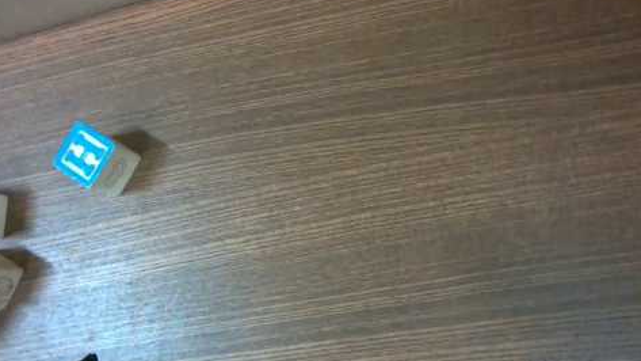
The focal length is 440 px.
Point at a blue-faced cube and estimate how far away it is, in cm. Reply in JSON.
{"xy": [96, 162], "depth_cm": 25.0}
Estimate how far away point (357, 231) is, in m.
0.256
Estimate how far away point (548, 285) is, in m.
0.239
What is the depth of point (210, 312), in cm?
26.3
